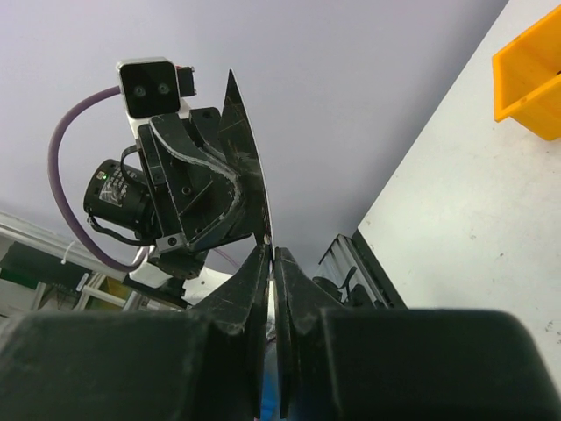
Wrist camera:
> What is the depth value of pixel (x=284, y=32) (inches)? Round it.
~26 inches.
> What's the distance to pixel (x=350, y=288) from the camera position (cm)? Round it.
~67 centimeters.
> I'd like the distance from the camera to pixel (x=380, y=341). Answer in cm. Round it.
~3 centimeters.
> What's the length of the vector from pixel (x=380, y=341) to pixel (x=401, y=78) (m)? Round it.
~0.76 meters.
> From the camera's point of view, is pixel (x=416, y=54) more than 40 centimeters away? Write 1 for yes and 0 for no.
1
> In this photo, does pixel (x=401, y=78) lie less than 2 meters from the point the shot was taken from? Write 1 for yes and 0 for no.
1
